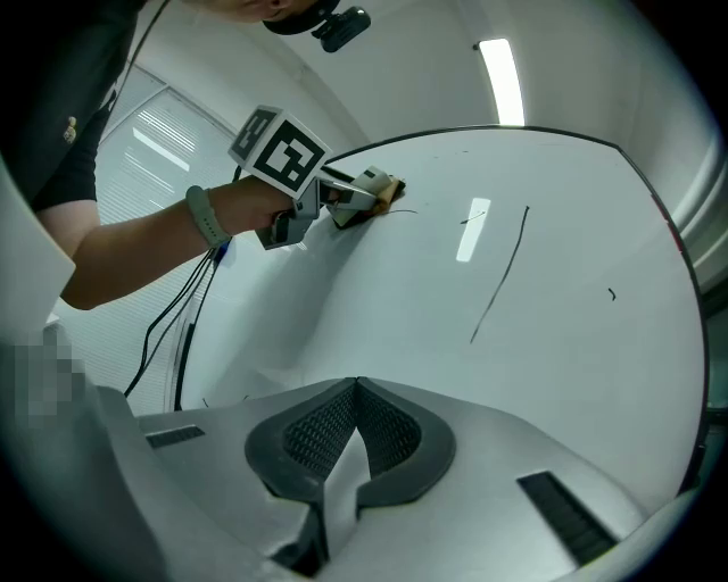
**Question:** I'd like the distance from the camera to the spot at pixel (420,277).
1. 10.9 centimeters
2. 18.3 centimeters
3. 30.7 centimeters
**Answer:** 2

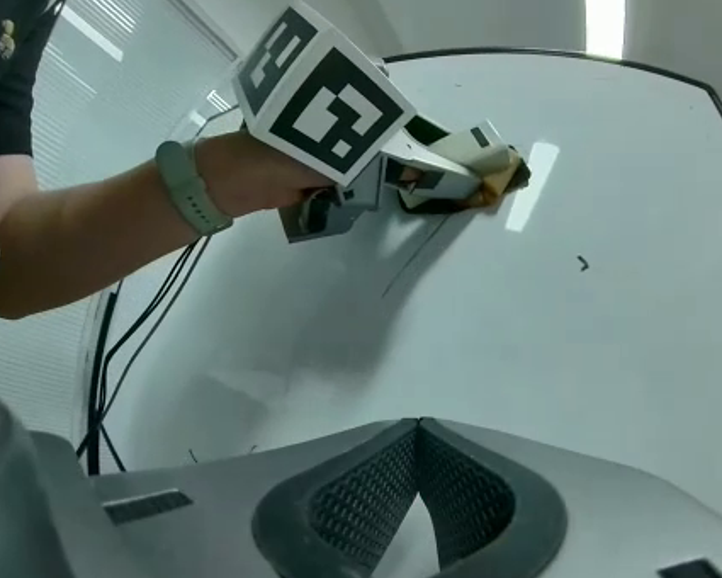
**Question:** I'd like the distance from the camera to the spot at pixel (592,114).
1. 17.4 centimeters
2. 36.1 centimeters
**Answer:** 1

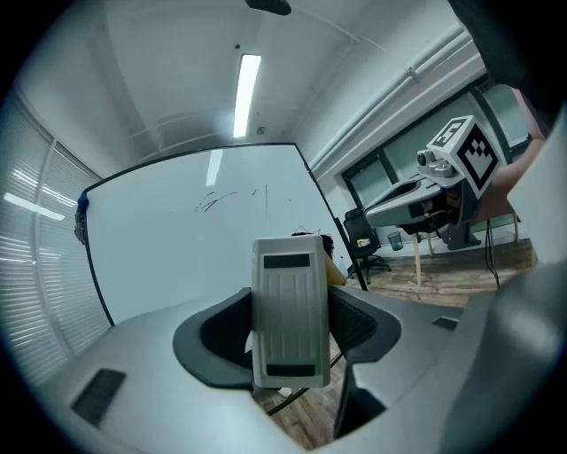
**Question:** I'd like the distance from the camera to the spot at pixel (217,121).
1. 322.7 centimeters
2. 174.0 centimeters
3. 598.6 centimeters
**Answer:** 2

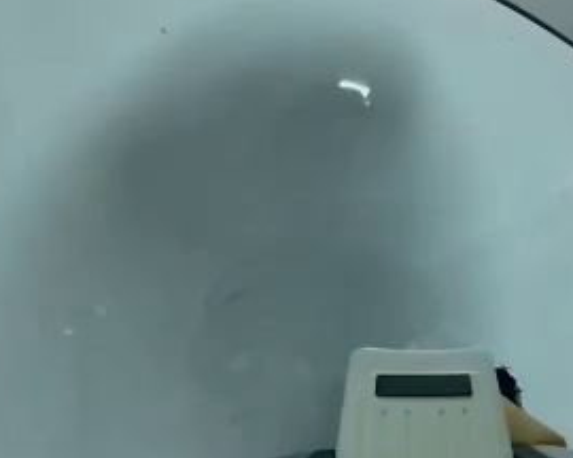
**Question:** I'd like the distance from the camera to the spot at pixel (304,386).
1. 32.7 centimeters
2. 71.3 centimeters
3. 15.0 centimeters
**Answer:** 3

